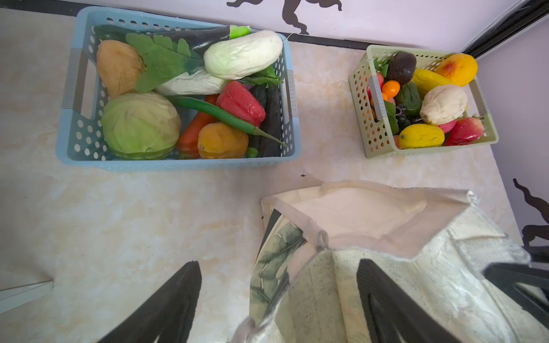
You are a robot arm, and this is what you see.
If this image were rotated 180 degrees, on which side of the cabbage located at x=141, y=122 would the red pepper located at x=237, y=100 be, right or left?
Answer:
Left
If this photo were flipped top to bottom, would the cabbage appear to the left or right of the red pepper located at x=237, y=100?
Answer:
Left
Pulling the blue basket located at x=81, y=147 toward the side edge of the photo it's farthest from: right or left?
Answer:
Right
